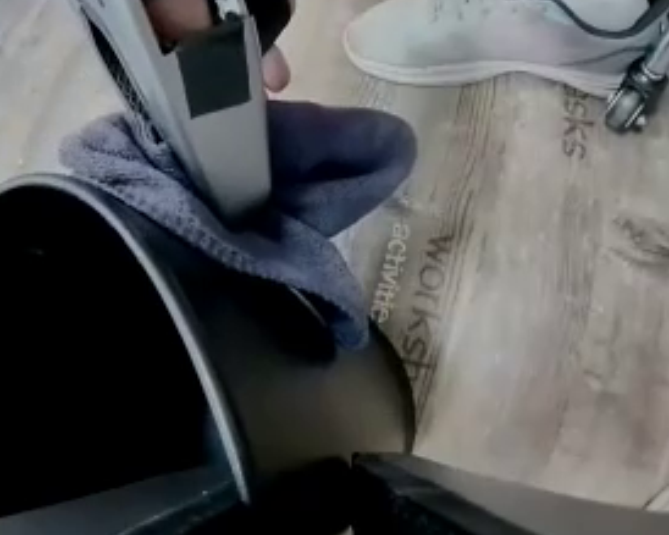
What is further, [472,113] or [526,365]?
[472,113]

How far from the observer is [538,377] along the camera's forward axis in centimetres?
26.5

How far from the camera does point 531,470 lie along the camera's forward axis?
0.250m

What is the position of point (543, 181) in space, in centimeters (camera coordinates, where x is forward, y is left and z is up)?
(29.5, -18.1, 7.5)

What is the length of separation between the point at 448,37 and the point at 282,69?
23.0 centimetres

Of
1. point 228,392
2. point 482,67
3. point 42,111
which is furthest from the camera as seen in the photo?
point 42,111

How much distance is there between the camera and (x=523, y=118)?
1.018 feet

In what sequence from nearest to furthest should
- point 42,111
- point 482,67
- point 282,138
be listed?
point 282,138 → point 482,67 → point 42,111

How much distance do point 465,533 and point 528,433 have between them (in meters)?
0.249

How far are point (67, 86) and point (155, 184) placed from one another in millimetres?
700

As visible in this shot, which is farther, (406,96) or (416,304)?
(406,96)

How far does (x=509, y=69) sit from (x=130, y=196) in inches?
13.91

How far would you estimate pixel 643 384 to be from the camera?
0.779 feet

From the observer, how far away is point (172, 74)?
3.23 inches

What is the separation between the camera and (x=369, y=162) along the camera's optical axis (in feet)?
0.558

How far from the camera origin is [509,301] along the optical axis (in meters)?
0.284

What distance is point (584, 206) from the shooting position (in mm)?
280

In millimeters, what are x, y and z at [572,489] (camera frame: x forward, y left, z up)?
(236, -188, -174)

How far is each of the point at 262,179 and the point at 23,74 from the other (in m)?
0.973

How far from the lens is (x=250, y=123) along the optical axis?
107 mm

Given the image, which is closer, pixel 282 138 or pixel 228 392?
pixel 228 392

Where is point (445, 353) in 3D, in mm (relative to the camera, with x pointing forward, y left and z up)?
(290, -91, -69)

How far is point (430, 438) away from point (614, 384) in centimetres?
15.3
